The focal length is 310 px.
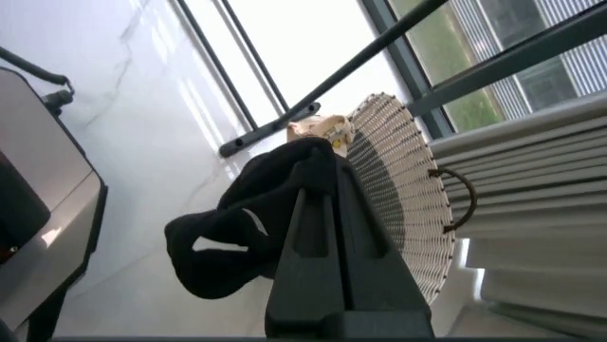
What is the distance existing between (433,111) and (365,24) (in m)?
0.524

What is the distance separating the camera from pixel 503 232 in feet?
4.019

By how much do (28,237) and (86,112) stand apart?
0.422 m

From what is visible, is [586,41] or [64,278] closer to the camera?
[64,278]

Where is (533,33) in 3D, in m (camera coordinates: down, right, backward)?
(-0.489, 0.823, -1.076)

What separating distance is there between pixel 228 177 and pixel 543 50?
1.092m

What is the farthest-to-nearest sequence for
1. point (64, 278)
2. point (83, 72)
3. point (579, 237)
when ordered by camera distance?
point (579, 237) → point (83, 72) → point (64, 278)

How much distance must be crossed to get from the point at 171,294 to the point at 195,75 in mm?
665

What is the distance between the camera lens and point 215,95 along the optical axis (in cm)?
100.2

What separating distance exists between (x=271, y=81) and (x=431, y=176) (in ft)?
2.155

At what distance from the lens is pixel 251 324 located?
94.6 centimetres

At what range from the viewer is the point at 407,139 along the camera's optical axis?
779 millimetres

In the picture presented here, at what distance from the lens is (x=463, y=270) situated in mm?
1456

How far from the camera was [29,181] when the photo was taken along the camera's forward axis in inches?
20.08

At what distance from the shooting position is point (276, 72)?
3.759ft

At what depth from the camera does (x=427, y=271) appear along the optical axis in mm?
711

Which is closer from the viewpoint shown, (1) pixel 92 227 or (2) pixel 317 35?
(1) pixel 92 227

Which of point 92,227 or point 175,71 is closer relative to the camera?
point 92,227

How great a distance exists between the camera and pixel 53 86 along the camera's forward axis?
28.93 inches

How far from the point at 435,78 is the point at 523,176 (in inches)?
22.77

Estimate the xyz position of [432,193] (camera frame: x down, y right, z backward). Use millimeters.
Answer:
(56, 323, -758)

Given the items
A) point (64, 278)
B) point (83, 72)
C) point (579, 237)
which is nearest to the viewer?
point (64, 278)

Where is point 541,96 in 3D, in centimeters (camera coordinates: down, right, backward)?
(-27.2, 87.4, -110.7)
